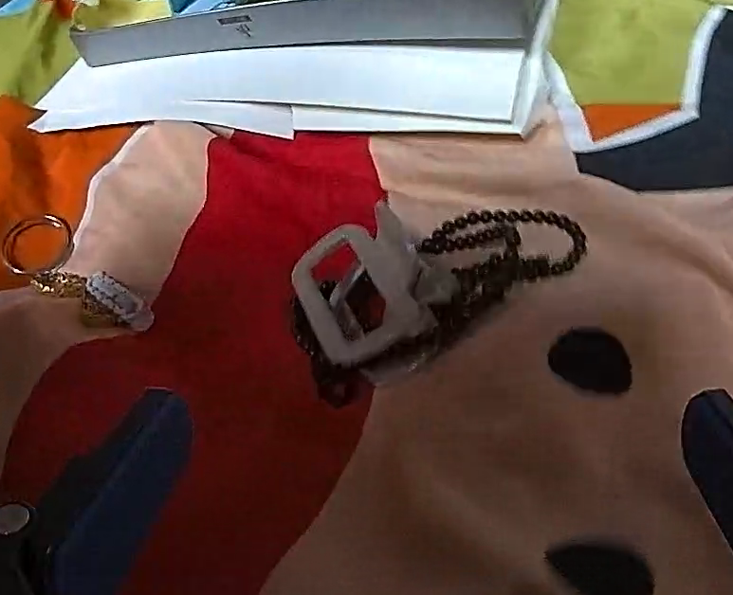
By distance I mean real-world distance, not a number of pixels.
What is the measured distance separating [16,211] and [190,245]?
136mm

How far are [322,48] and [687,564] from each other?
0.29 meters

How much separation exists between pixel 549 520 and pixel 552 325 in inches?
2.90

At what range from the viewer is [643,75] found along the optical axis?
257 millimetres

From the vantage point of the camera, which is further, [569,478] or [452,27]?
[452,27]

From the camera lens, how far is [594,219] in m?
0.22

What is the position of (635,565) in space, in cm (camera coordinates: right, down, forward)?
(6.4, 6.9, 12.3)

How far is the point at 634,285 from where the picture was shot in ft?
0.63

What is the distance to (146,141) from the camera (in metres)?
0.32

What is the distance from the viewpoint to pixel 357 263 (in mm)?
238

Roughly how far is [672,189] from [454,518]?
176 millimetres

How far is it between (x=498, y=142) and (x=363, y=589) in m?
0.21

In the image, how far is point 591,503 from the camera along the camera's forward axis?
14.1 cm

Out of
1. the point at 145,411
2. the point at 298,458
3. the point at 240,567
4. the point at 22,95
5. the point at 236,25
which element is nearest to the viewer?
the point at 145,411

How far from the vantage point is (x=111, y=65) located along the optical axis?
14.83 inches

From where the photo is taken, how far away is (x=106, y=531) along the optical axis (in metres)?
0.08

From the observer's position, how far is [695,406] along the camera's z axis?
0.308 ft

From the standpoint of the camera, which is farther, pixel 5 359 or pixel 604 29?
pixel 604 29

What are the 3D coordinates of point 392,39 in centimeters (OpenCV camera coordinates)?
(1.1, -13.3, 28.0)

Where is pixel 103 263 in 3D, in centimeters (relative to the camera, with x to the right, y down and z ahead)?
(-14.2, -1.5, 29.2)

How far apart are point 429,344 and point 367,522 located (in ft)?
0.23

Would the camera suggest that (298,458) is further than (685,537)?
Yes

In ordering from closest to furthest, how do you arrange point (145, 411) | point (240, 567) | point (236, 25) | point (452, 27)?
1. point (145, 411)
2. point (240, 567)
3. point (452, 27)
4. point (236, 25)
